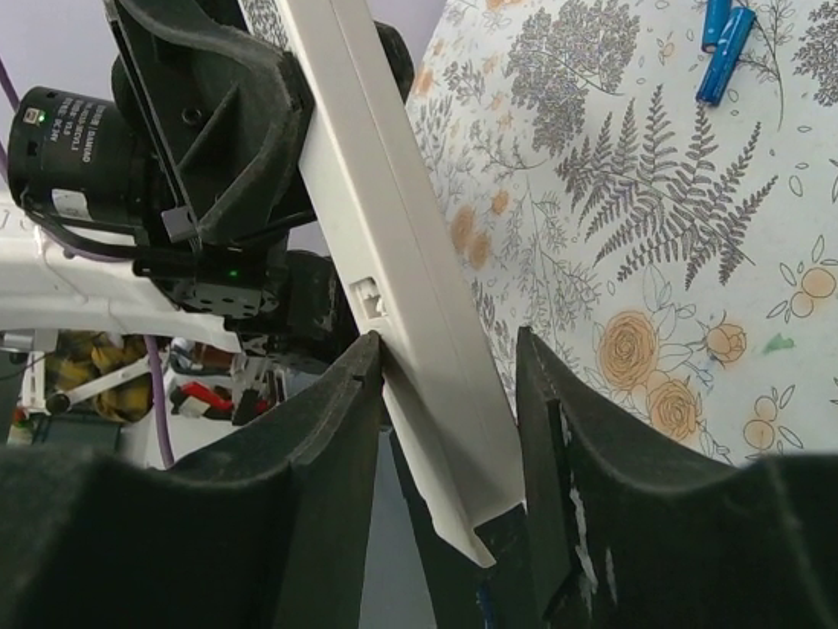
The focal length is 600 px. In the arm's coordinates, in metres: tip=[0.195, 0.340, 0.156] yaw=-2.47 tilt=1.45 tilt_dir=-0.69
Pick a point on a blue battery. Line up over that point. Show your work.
Blue battery: pixel (730, 45)
Where the gripper would land: (802, 413)
Gap right in the picture ~ 0.016 m (as if seen from straight overhead; perspective puts the point's pixel left of the landing spot)
Gap up in the picture ~ 0.163 m
Picture right, in the arm's axes = (cos(yaw), sin(yaw)) = (cos(-2.47), sin(-2.47)) = (-0.783, -0.622)
Picture up, in the arm's axes = (-sin(yaw), cos(yaw)) = (0.622, -0.783)
Move = gap right * picture right + gap up * picture up = 0.016 * (-0.783, -0.622) + 0.163 * (0.622, -0.783) = (0.089, -0.138) m
Target = tip + move = (0.195, 0.340) + (0.089, -0.138) = (0.284, 0.202) m
Distance to move = sqrt(0.089**2 + (-0.138)**2) = 0.164 m
Lined up to begin with (within 0.02 m)? 0.164 >= 0.02, so no
